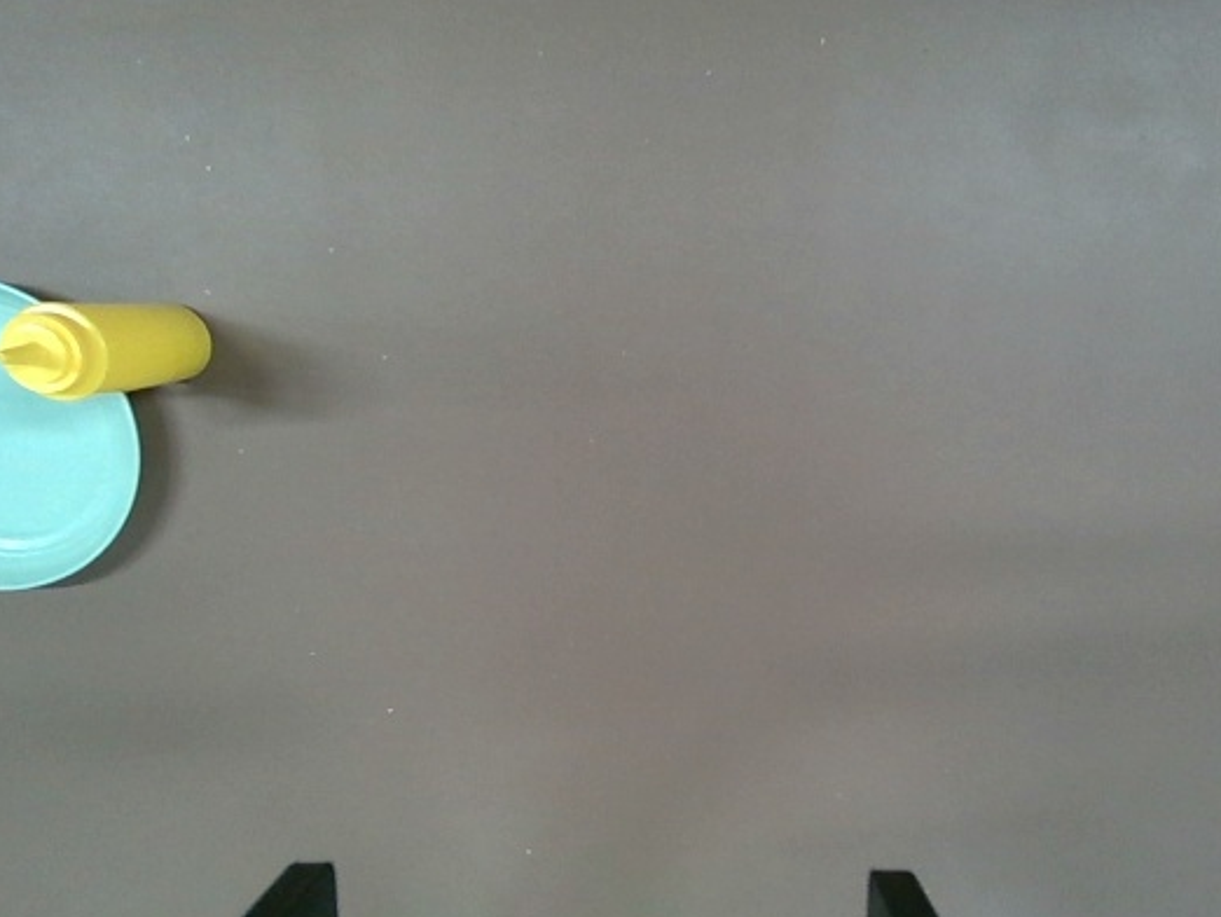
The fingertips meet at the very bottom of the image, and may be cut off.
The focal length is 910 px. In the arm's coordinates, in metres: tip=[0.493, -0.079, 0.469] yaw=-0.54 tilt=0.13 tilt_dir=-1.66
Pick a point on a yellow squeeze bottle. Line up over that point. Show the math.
Yellow squeeze bottle: pixel (69, 352)
Going straight down, the gripper lands at: (607, 489)
Error right in the picture ≈ -0.256 m
Error up in the picture ≈ 0.097 m
Picture right, in the arm's axes = (cos(yaw), sin(yaw)) = (cos(-0.54), sin(-0.54)) = (0.858, -0.514)
Picture up, in the arm's axes = (-sin(yaw), cos(yaw)) = (0.514, 0.858)
Move = error right × picture right + error up × picture up = -0.256 × (0.858, -0.514) + 0.097 × (0.514, 0.858) = (-0.170, 0.215) m
New position = tip + move = (0.493, -0.079) + (-0.170, 0.215) = (0.323, 0.136) m
Distance to move = √((-0.170)² + 0.215²) = 0.274 m
Lined up before moving (within 0.02 m)? 0.274 ≥ 0.02, so no
